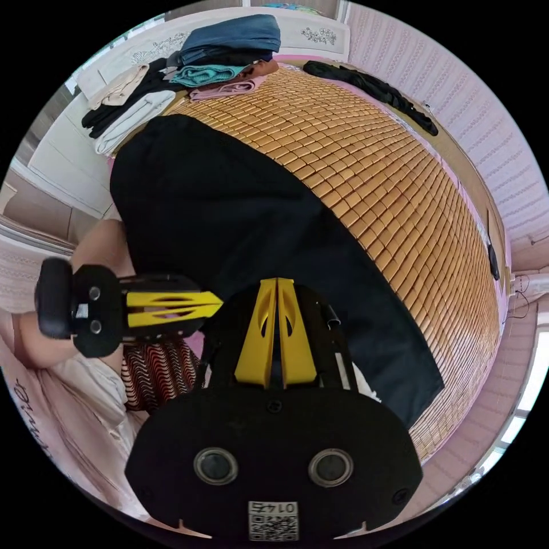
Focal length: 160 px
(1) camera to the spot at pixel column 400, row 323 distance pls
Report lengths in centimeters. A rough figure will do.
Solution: About 24 cm.
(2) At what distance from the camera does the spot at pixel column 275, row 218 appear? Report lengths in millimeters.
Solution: About 237 mm.
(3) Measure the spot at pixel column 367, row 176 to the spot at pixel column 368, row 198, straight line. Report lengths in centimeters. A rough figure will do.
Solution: About 6 cm.
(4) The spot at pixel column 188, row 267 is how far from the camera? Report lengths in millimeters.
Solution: About 229 mm.
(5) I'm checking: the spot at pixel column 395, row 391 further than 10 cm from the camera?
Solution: Yes.
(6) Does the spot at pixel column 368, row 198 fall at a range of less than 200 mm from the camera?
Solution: No.
